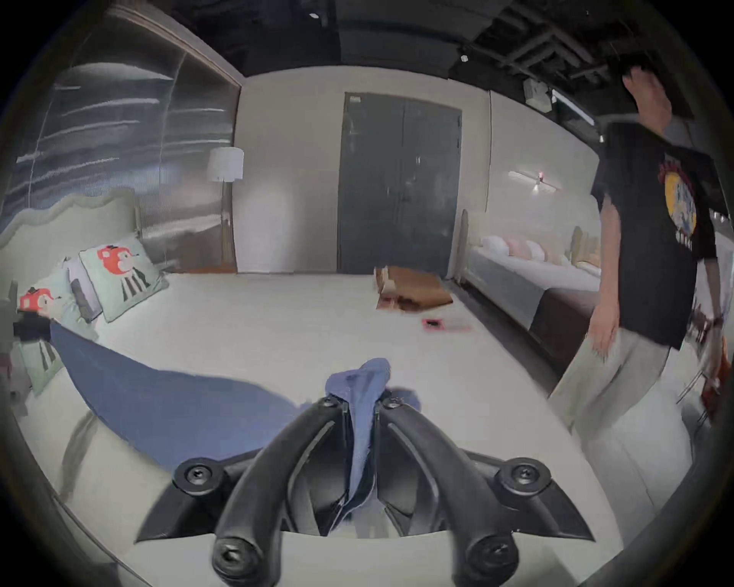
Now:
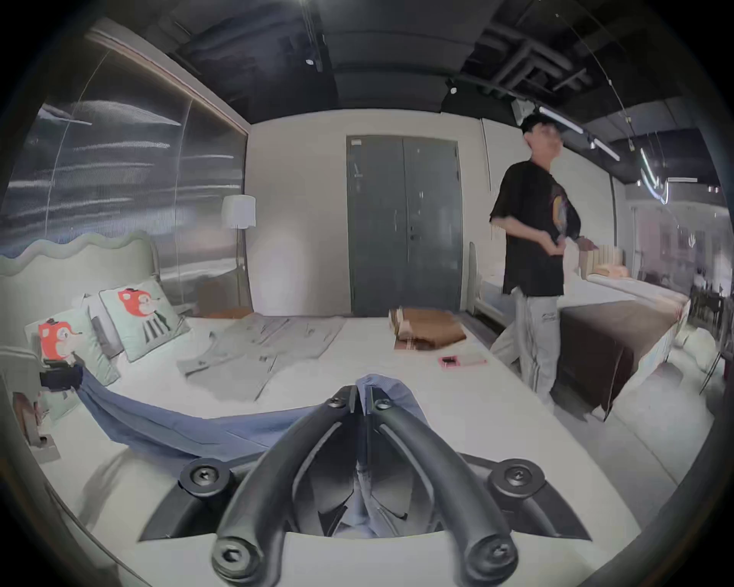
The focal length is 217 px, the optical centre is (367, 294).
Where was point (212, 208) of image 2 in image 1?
[199, 162]
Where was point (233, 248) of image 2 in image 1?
[219, 203]
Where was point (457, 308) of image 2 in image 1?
[444, 275]
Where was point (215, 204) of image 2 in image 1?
[202, 157]
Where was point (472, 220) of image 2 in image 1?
[466, 191]
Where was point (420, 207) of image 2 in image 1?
[415, 171]
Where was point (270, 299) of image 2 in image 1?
[255, 255]
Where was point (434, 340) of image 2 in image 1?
[419, 302]
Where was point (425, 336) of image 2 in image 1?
[410, 297]
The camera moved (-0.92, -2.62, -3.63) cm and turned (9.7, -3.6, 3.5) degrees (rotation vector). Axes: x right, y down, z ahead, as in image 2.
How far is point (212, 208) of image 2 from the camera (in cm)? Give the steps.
In image 1: (199, 162)
Lens distortion: too large to triangulate
Depth by eye ~ 181.8 cm
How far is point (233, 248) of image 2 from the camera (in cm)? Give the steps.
In image 1: (219, 203)
Lens distortion: too large to triangulate
Depth by eye ~ 226.4 cm
